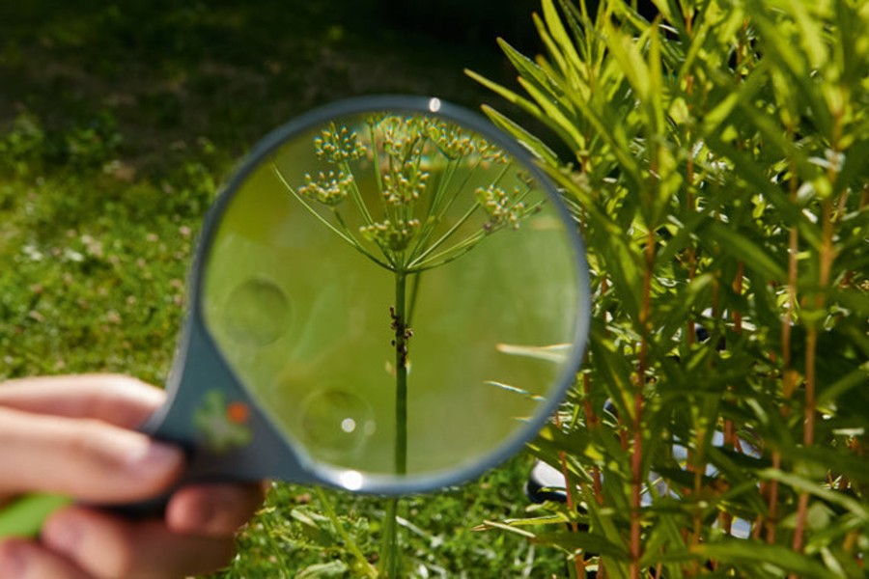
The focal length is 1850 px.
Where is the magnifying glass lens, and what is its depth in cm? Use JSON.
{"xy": [395, 293], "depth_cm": 49.5}
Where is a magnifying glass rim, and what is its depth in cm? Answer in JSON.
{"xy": [490, 135], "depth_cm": 38.2}
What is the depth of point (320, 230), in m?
0.474
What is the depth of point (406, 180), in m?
0.489
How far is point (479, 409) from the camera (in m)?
0.449
